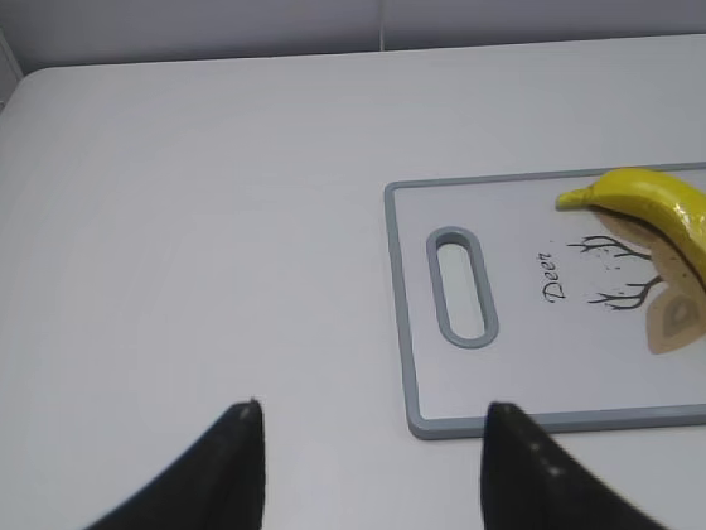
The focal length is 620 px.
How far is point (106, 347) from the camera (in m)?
0.43
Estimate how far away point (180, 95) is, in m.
0.64
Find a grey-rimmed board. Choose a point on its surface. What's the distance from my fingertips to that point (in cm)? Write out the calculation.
Where the fingertips would meet: pixel (372, 453), depth ≈ 12.0 cm
Grey-rimmed board: pixel (569, 356), depth ≈ 40.3 cm
Ahead = object depth - fingertip depth = 40.3 - 12.0 = 28.3 cm
Right of the fingertips ≈ 13.3 cm
Down from the fingertips ≈ 1.4 cm
Distance = √(ahead² + right² + down²) = √(28.3² + 13.3² + 1.4²) = 31.3 cm
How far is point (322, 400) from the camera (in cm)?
39.6
